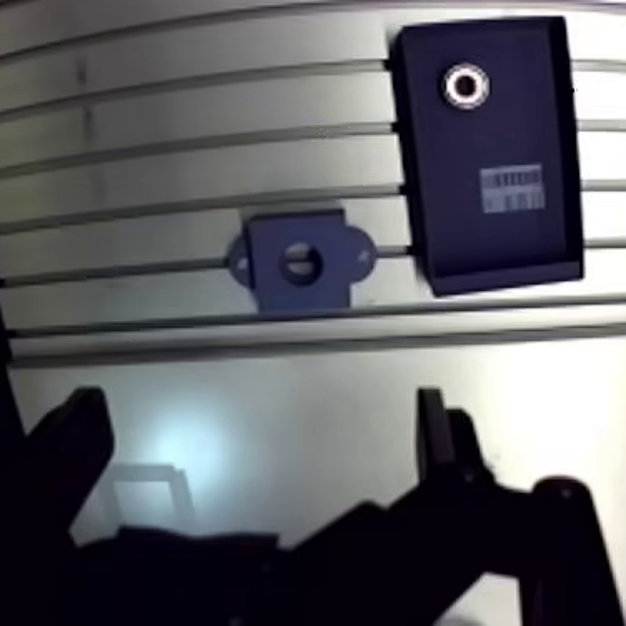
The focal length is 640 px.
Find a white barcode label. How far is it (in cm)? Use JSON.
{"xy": [513, 192], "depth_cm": 49.1}
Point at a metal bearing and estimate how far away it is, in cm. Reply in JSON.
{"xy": [467, 79], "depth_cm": 45.5}
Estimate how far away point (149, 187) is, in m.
0.491
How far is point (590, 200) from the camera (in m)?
0.500
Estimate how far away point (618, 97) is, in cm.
46.8
